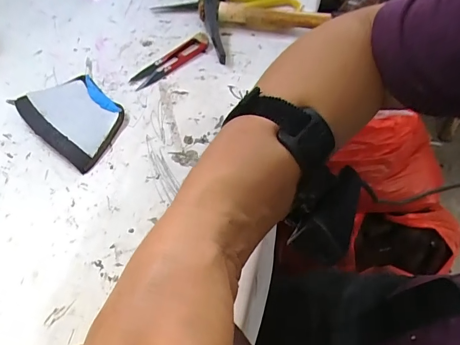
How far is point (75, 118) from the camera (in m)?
0.341
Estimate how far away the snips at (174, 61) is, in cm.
40.3
